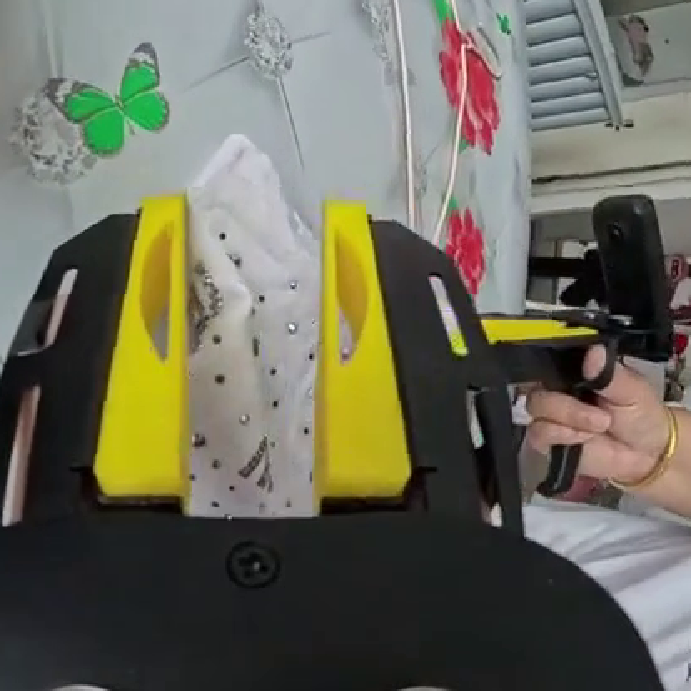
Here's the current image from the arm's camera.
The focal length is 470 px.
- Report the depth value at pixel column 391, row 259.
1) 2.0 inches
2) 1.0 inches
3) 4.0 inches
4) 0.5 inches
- 3
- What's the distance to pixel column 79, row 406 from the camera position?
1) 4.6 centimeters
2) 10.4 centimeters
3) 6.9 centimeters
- 3
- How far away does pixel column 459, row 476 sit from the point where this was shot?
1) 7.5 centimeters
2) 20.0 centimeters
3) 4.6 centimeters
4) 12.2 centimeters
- 1
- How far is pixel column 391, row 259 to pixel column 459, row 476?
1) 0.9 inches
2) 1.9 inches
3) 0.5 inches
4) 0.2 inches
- 2
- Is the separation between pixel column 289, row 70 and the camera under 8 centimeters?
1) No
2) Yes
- 1
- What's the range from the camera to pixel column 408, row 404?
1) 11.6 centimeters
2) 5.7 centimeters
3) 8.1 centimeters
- 3
